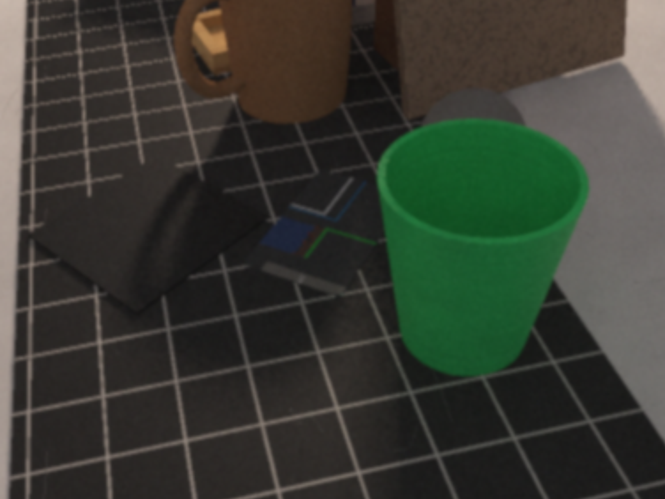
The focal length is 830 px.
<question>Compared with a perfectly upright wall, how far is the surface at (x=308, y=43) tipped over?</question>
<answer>about 3°</answer>
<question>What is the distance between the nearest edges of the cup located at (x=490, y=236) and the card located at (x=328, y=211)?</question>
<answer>about 0.030 metres</answer>
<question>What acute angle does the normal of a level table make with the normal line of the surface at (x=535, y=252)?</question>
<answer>about 82°</answer>
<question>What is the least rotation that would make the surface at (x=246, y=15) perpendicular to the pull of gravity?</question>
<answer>about 88°</answer>
